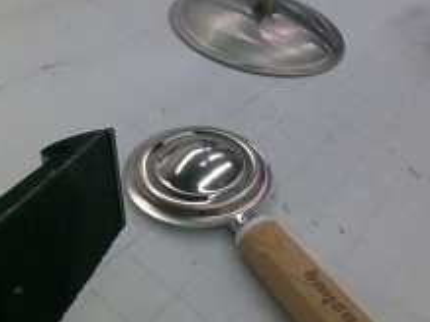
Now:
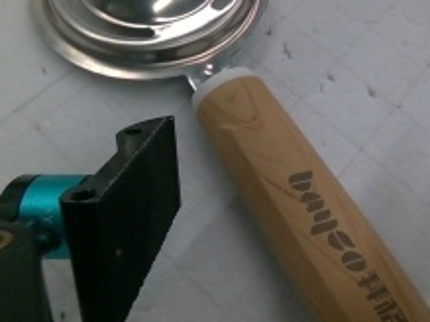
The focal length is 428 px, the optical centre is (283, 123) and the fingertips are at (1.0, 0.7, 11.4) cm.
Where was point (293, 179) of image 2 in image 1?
[306, 274]
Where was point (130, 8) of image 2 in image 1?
[189, 184]
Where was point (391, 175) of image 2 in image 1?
[362, 281]
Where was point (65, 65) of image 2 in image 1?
[149, 221]
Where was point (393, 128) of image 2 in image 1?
[358, 252]
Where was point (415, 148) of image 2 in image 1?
[374, 263]
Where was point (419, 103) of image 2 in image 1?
[372, 235]
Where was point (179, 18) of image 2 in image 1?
[219, 190]
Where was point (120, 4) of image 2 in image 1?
[183, 182]
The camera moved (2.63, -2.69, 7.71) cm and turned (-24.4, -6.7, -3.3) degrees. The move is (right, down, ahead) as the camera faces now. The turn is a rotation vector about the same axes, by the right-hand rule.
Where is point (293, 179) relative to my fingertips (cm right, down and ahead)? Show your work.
Match in image 1: (306, 274)
Lens distortion: small
Corrected for the turn = (306, 274) rotated by (24.4, 6.7, 3.3) degrees = (352, 89)
Disparity in y = 89 - 179 = -90 px
Pixels from centre = 89 - 123 = -34 px
Depth = (focal length * move down - pixels from centre * move ahead) / disparity = (428 * (-2.69) - (-34) * 7.71) / (-90) = (-1151.32 - (-262.14)) / (-90) = -889.18 / (-90) = 9.9 cm
Right of the camera = (x - centre x) * depth / focal length = (293 - 283) * 9.9 / 428 = 0.2 cm
Down from the camera = (y - centre y) * depth / focal length = (179 - 123) * 9.9 / 428 = 1.3 cm
Offset = (right, down, depth) - fingertips = (0.2, 1.3, 9.9) - (1.0, 0.7, 11.4) = (-0.8, 0.6, -1.5) cm
If I closed now, would that point be between the fingertips? yes
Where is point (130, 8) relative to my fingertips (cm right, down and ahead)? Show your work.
Match in image 1: (189, 184)
Lens distortion: small
Corrected for the turn = (189, 184) rotated by (24.4, 6.7, 3.3) degrees = (241, -6)
Disparity in x = 241 - 130 = 111 px
Pixels from centre = 241 - 283 = -42 px
Depth = (focal length * move right - pixels from centre * move ahead) / disparity = (428 * 2.63 - (-42) * 7.71) / 111 = (1125.64 - (-323.82)) / 111 = 1449.46 / 111 = 13.1 cm
Right of the camera = (x - centre x) * depth / focal length = (130 - 283) * 13.1 / 428 = -4.7 cm
Down from the camera = (y - centre y) * depth / focal length = (8 - 123) * 13.1 / 428 = -3.5 cm
Offset = (right, down, depth) - fingertips = (-4.7, -3.5, 13.1) - (1.0, 0.7, 11.4) = (-5.7, -4.2, 1.7) cm
If I closed now, would that point be between the fingertips? no
